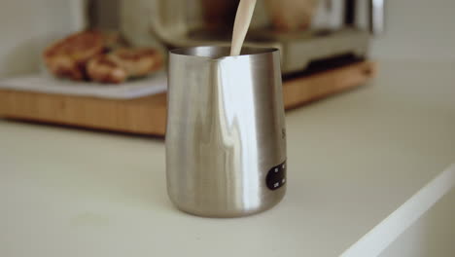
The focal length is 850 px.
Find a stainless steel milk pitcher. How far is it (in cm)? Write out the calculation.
Location: (225, 130)
Edge pixels: (223, 47), (227, 216)
Span in pixels = √((227 - 223)² + (216 - 47)²) = 169 px
Actual span ≈ 13.5 cm
Depth = focal length × actual span / span in pixels = 850 × 13.5 / 169 = 67.9 cm
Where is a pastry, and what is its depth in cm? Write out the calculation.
Location: (73, 54)
Edge pixels: (49, 69), (102, 36)
Span in pixels = √((102 - 49)² + (69 - 36)²) = 62 px
Actual span ≈ 7.3 cm
Depth = focal length × actual span / span in pixels = 850 × 7.3 / 62 = 100.1 cm
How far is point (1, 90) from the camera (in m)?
0.962
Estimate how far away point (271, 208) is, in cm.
70.3
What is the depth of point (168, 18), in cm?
108.7
